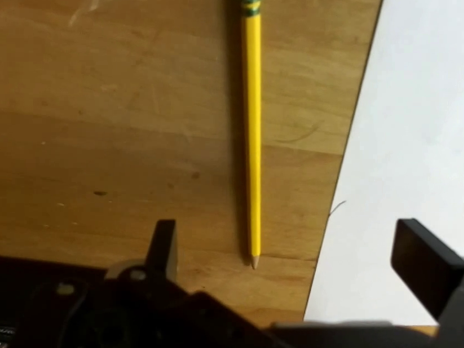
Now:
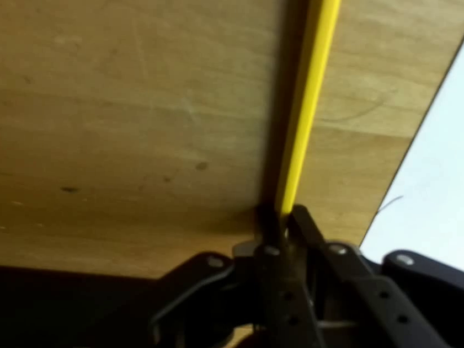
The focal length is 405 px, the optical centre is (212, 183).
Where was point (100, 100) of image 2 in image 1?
[126, 126]
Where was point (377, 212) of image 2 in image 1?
[329, 214]
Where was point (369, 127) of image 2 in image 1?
[311, 146]
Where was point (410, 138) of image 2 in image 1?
[341, 155]
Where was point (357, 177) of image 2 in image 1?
[309, 185]
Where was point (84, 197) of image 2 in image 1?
[110, 199]
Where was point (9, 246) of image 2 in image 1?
[49, 242]
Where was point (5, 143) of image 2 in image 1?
[59, 156]
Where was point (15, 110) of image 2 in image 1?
[69, 133]
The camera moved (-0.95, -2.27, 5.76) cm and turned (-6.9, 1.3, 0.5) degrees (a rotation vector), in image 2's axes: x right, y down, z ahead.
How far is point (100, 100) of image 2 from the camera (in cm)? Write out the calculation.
In image 1: (126, 126)
Lens distortion: small
Without the rotation = (126, 126) rotated by (6.9, -1.3, -0.5) degrees = (113, 76)
Parallax in y = 76 − 100 = -24 px
Pixels from centre = 76 − 183 = -107 px
Depth = (focal length × move down − pixels from centre × move ahead) / parallax = (405 × (-2.27) − (-107) × 5.76) / (-24) = (-919.35 − (-616.32)) / (-24) = -303.03 / (-24) = 12.6 cm
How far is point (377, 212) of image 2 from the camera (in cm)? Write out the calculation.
In image 1: (329, 214)
Lens distortion: small
Without the rotation = (329, 214) rotated by (6.9, -1.3, -0.5) degrees = (319, 164)
Parallax in x = 319 − 377 = -58 px
Pixels from centre = 319 − 212 = 107 px
Depth = (focal length × move right − pixels from centre × move ahead) / parallax = (405 × (-0.95) − 107 × 5.76) / (-58) = (-384.75 − 616.32) / (-58) = -1001.07 / (-58) = 17.3 cm
